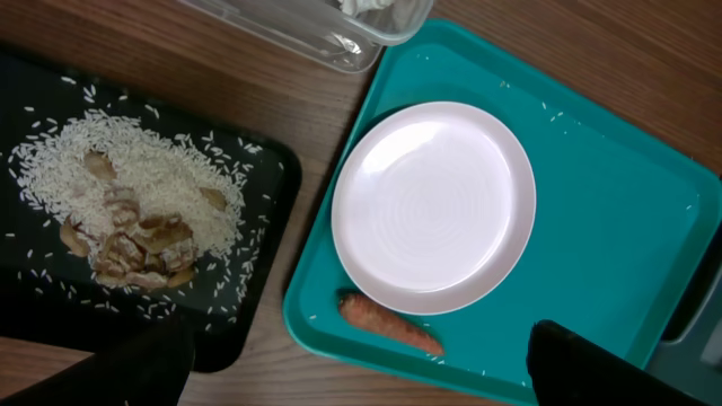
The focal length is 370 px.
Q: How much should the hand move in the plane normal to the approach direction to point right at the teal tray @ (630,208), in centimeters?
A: Right by 28.2 cm; down by 9.9 cm.
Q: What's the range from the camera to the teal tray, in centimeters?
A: Approximately 38.1 cm.
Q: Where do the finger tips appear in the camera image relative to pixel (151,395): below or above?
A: Above.
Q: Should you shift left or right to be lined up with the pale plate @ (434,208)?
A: Right.
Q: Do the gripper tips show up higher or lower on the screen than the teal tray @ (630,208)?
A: Lower.
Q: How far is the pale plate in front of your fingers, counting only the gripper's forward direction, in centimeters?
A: Approximately 22.5 cm.
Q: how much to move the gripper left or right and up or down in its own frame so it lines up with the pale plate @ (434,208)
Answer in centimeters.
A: Right by 6.6 cm; down by 7.6 cm.
